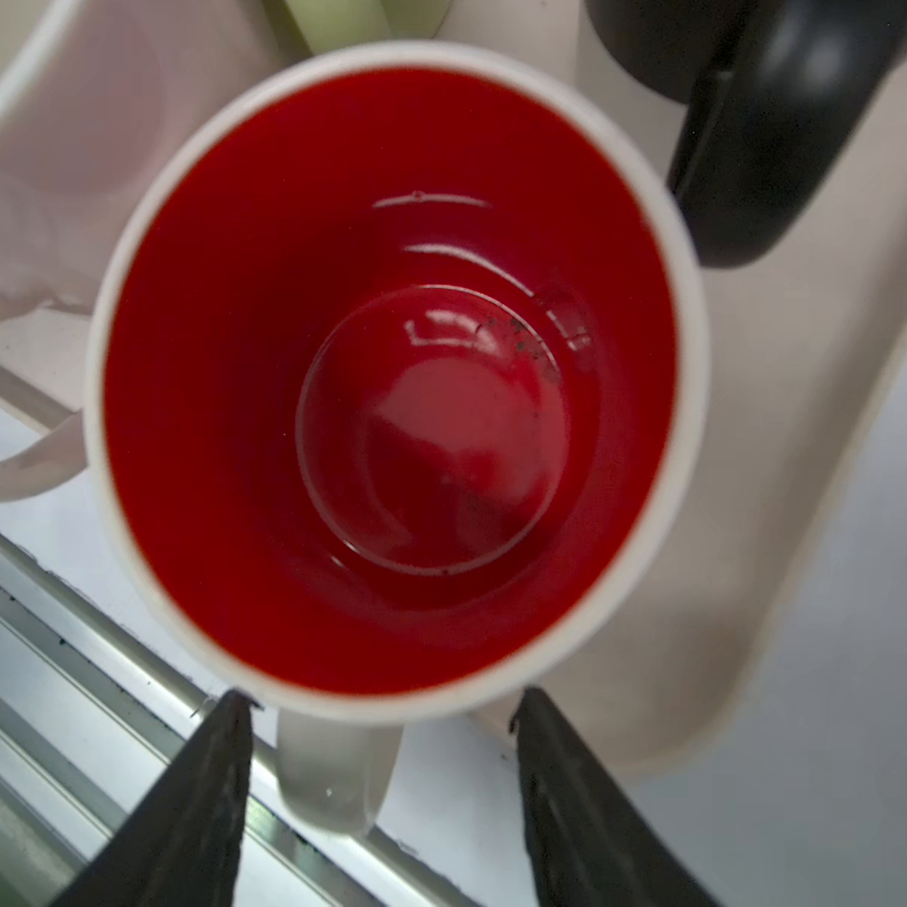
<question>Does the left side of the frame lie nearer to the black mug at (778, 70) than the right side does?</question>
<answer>No</answer>
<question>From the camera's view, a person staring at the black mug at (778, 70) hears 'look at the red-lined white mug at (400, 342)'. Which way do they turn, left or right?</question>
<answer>Left</answer>
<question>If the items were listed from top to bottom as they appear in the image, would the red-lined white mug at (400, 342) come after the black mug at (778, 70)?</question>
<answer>Yes</answer>
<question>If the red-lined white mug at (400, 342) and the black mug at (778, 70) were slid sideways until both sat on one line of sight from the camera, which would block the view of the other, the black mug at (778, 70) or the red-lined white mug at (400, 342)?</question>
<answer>The black mug</answer>
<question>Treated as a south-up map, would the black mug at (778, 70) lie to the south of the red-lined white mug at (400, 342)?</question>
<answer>Yes</answer>
